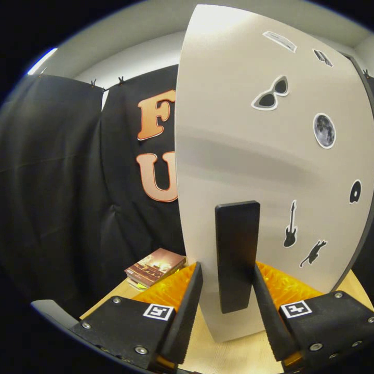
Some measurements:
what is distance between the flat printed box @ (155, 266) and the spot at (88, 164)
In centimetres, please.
My estimate is 77.5 centimetres.
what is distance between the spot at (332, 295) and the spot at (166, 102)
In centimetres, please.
My estimate is 98.6 centimetres.
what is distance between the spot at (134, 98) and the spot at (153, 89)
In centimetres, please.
My estimate is 14.0 centimetres.
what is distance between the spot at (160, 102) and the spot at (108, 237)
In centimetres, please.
My estimate is 95.5 centimetres.
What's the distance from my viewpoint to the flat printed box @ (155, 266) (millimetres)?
I'd estimate 661 millimetres.
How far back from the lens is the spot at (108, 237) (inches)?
The camera is 38.0 inches from the spot at (108, 237).
